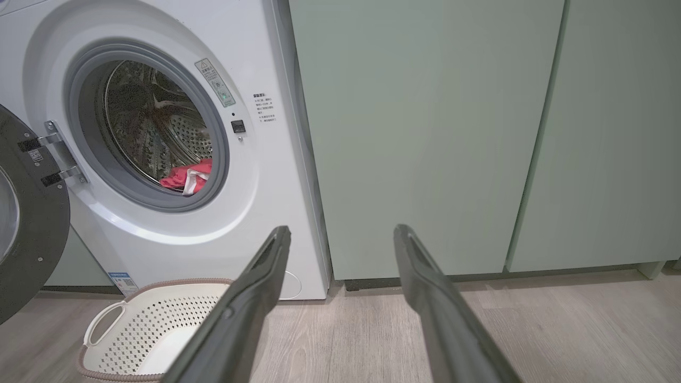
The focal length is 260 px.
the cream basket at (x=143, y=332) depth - 657 millimetres.
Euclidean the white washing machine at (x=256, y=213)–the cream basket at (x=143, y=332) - 448 millimetres.
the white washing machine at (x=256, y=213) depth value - 590 millimetres.
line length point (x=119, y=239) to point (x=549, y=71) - 1015 millimetres.
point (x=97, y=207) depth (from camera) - 625 millimetres.
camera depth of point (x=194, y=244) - 651 millimetres.
